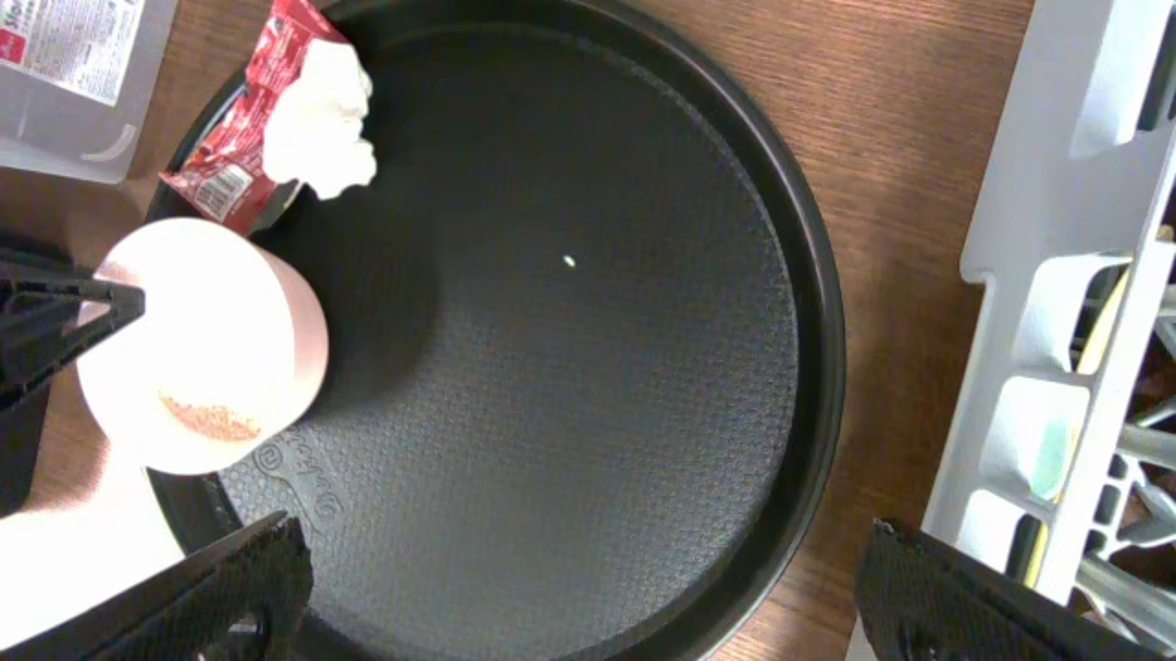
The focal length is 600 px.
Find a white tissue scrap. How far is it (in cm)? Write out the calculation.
Location: (316, 153)
Edge pixels: (319, 41), (319, 199)
Span in the image = 199 - 41 = 158 px
Real span ≈ 7.3 cm
Distance from the camera = focal length · real span / span in the image = 600 · 7.3 / 158 = 27.7 cm
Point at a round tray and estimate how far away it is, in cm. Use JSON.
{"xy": [548, 467], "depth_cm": 29.2}
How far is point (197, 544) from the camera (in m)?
0.317
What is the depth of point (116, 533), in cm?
34.7
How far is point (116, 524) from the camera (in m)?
0.347
